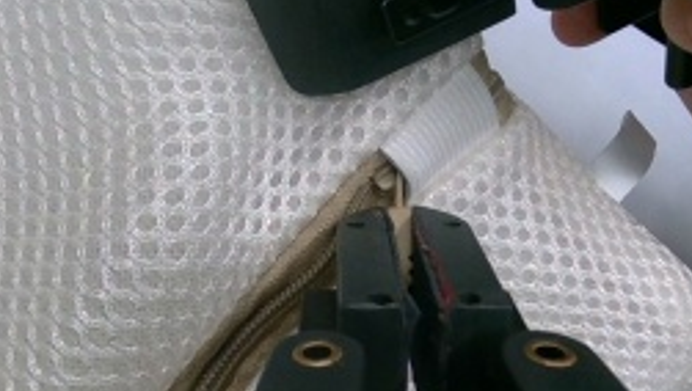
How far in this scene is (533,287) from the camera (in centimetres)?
15.3

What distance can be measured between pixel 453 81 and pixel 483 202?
0.032 m

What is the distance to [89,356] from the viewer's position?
132 mm

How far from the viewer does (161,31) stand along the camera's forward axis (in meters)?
0.140

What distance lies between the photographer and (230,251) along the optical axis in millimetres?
138

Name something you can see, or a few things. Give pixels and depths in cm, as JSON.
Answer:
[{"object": "tan zipper", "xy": [235, 351], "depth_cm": 13.0}]

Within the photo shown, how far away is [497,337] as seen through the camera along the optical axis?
7.5 cm

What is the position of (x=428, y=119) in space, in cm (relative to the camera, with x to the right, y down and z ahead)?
(2.1, -1.9, 15.2)

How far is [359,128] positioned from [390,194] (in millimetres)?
18

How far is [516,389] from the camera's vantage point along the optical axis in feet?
0.208

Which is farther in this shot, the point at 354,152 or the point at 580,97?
the point at 580,97

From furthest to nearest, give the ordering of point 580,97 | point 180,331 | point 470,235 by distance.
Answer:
1. point 580,97
2. point 180,331
3. point 470,235

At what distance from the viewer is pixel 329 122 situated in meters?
0.147

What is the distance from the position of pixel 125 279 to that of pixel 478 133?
9.5 centimetres

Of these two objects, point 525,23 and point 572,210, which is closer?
point 572,210

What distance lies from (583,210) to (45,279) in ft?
0.453

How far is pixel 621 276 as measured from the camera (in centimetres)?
16.1

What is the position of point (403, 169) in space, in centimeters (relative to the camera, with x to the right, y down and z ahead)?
(1.4, -0.6, 14.9)
